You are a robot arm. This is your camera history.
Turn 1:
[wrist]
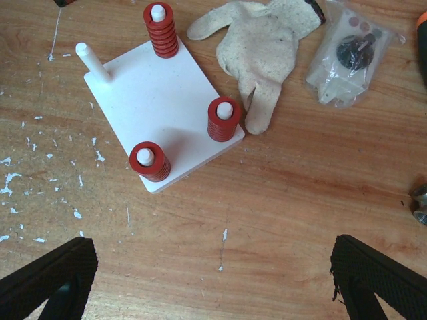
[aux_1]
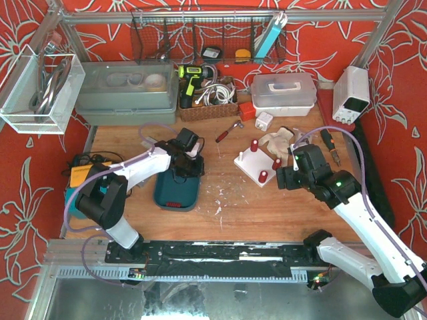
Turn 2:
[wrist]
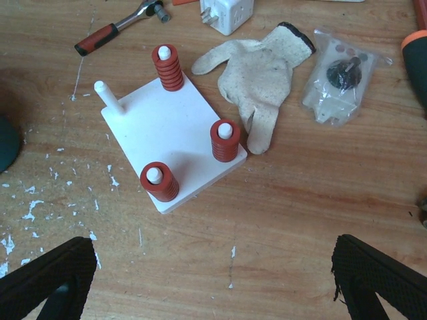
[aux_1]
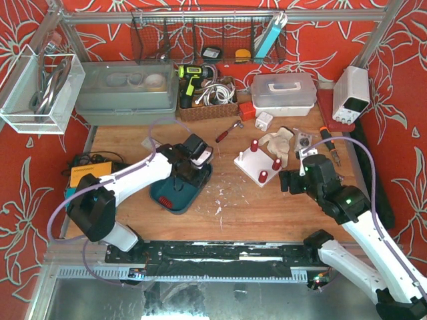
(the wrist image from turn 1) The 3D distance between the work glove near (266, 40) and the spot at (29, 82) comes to 29cm.
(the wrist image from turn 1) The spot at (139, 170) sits 22cm from the camera.
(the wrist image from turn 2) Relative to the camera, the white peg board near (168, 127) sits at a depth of 32cm.
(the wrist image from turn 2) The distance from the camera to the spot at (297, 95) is 35cm.
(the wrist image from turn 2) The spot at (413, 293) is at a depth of 6cm.
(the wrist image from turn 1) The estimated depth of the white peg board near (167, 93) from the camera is 29cm.
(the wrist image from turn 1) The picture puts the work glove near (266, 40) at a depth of 31cm.
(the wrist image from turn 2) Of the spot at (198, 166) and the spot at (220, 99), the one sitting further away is the spot at (220, 99).
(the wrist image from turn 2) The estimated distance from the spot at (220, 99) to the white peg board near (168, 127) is 8cm.
